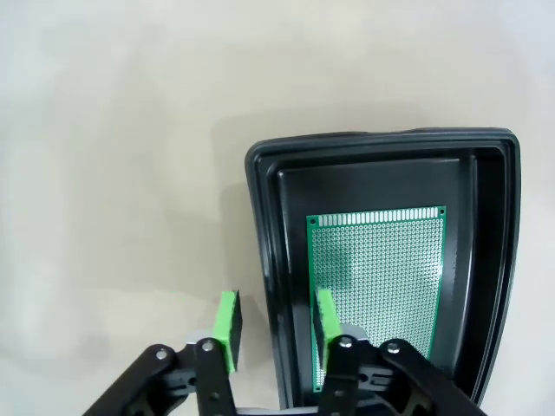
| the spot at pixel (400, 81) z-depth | 14.8 cm |
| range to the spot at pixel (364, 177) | 15.7 cm |
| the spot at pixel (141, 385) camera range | 8.1 cm |
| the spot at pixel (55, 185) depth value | 15.8 cm |
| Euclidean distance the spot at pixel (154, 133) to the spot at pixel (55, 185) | 7.6 cm |
